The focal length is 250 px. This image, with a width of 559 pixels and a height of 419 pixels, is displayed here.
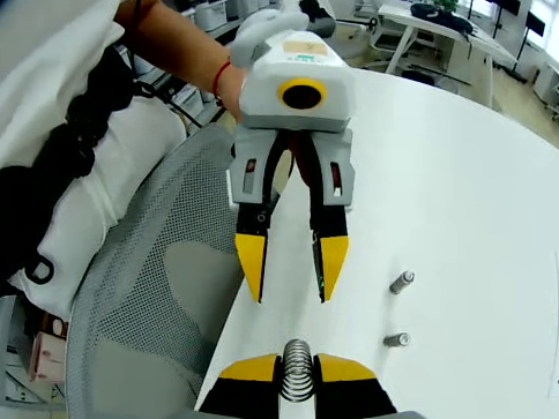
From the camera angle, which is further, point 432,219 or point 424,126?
point 424,126

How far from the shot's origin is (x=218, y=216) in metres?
0.35

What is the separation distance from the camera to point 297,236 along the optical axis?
0.35 meters

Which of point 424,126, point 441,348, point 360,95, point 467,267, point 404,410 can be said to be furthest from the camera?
point 360,95

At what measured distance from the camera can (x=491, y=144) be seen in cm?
40.7

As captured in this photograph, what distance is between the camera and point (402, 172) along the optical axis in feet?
1.27

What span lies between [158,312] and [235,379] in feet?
0.84

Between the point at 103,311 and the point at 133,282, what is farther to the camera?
the point at 133,282

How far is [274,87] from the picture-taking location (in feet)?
0.43

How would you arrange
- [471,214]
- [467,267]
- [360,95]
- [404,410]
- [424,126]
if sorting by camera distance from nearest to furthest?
[404,410] → [467,267] → [471,214] → [424,126] → [360,95]

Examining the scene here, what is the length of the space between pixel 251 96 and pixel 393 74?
216.1 centimetres

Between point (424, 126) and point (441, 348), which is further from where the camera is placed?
point (424, 126)

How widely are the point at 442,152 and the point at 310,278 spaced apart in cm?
37.0

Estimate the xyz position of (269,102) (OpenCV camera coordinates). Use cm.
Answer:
(-0.7, -6.9, 14.5)

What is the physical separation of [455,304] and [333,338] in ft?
0.60

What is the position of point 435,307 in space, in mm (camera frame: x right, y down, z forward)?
(211, 127, 259)

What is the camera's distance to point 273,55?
0.392 ft

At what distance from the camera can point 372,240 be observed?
32.9 cm

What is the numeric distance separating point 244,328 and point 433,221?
0.33 m

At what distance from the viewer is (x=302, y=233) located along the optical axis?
35.3 centimetres

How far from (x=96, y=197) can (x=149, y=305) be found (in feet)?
0.52

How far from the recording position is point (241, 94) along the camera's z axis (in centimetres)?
14.6

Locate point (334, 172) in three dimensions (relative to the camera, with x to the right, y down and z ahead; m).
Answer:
(0.040, -0.028, 0.178)
